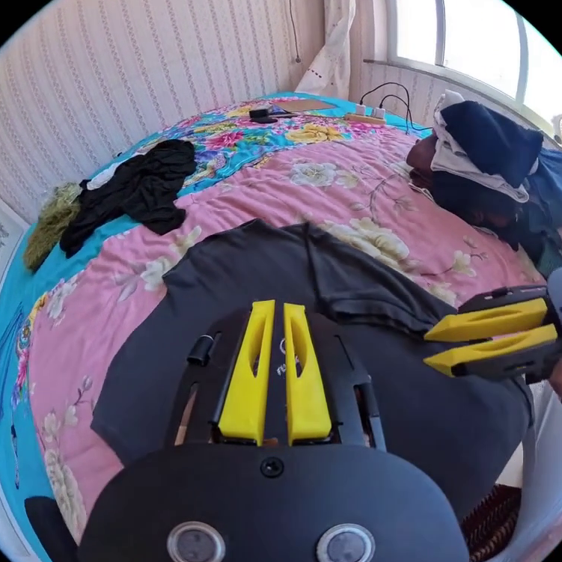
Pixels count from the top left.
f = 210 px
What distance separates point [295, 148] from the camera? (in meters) Roughly 0.59 meters from the viewpoint.
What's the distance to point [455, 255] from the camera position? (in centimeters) Roughly 30 centimeters from the viewpoint.
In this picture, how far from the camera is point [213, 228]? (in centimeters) Around 40 centimeters.
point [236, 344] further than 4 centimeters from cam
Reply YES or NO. YES
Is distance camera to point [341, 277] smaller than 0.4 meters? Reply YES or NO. YES
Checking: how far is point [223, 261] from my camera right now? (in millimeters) I'd estimate 351 millimeters.
